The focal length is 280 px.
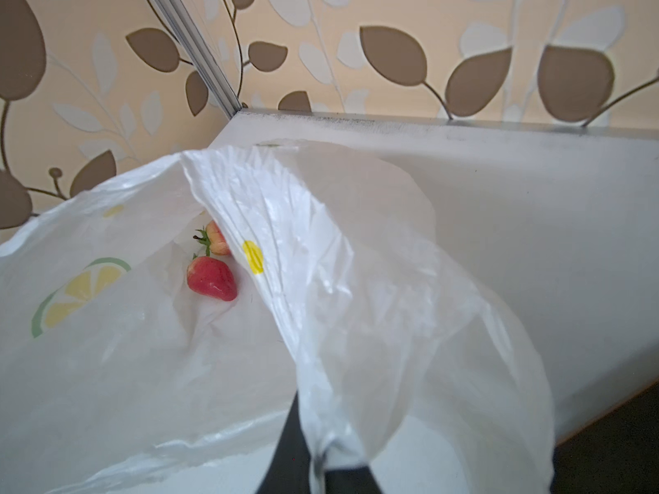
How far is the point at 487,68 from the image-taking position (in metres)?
0.367

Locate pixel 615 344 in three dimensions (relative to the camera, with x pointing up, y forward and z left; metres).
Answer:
(-0.074, 0.237, -0.232)

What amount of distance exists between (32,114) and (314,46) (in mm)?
461

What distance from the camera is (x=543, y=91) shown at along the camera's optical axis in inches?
14.13

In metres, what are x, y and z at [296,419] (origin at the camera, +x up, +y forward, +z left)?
(-0.043, 0.074, 0.009)

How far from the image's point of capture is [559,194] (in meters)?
0.316

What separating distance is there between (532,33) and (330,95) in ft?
1.000

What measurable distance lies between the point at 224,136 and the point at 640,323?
0.674m

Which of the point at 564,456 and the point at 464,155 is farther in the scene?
the point at 464,155

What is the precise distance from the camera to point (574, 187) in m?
0.315

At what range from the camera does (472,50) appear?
1.173 ft

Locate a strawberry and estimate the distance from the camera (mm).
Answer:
(211, 278), 344 mm

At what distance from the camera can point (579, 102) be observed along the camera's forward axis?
35.1cm

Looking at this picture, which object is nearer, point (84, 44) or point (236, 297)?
point (236, 297)

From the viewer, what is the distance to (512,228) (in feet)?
1.024

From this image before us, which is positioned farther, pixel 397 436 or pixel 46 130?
pixel 46 130

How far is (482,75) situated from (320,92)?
27.3cm

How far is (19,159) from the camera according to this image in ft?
1.360
